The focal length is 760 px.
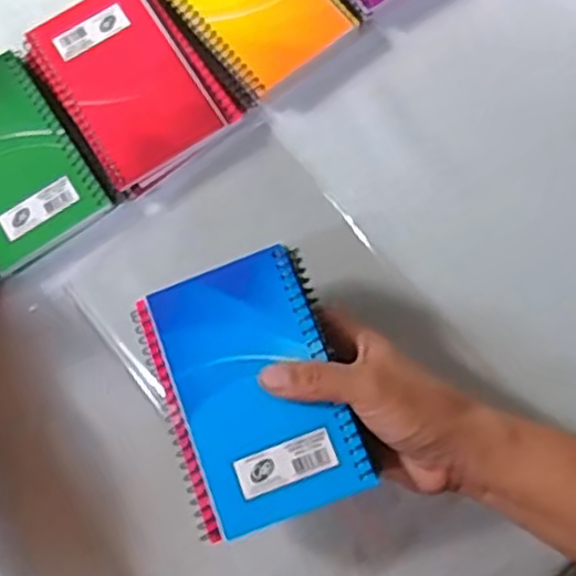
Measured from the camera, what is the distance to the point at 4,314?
477mm

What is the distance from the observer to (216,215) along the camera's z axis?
0.490 metres

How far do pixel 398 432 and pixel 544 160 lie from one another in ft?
0.727

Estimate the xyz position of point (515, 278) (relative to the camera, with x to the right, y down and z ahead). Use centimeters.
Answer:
(14.3, -0.8, 49.7)

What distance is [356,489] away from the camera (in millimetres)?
396

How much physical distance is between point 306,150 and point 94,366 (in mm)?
193

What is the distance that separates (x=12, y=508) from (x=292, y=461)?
18.4cm

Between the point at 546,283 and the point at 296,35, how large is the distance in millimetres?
228

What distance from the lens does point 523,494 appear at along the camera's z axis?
1.265 ft

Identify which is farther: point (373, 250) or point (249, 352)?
point (373, 250)

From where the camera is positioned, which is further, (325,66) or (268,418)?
(325,66)

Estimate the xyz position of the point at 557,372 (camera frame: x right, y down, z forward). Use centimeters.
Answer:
(16.4, 4.9, 48.9)

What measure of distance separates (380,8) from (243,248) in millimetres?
195

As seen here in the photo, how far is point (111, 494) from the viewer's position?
0.463 m

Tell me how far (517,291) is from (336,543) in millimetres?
190

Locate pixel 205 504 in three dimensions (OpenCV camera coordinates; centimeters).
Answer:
(-4.3, 10.9, 40.3)

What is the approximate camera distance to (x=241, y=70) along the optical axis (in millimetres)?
485

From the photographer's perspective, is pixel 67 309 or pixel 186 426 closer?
pixel 186 426

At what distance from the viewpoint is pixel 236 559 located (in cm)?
46.1

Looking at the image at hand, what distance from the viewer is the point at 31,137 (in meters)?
0.474

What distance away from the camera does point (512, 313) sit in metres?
0.495
